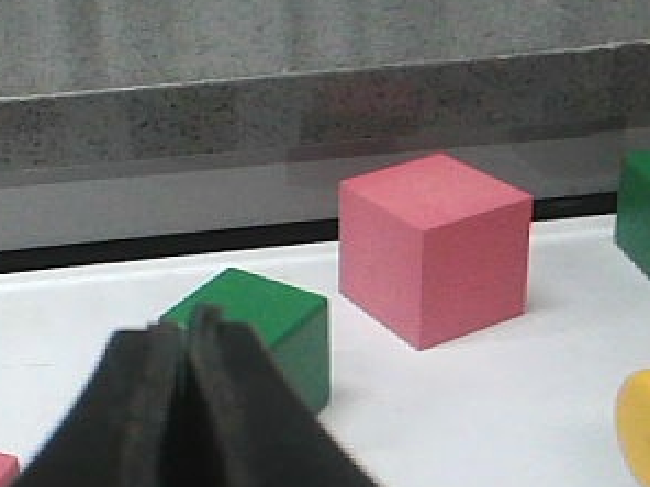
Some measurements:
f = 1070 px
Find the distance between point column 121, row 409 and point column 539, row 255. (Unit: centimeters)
48.5 centimeters
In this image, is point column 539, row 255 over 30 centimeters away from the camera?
yes
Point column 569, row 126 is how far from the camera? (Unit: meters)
0.578 meters
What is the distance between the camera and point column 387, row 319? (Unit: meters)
0.502 meters
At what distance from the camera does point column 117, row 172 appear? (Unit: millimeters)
545 millimeters
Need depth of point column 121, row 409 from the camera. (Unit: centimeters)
9.9 centimeters
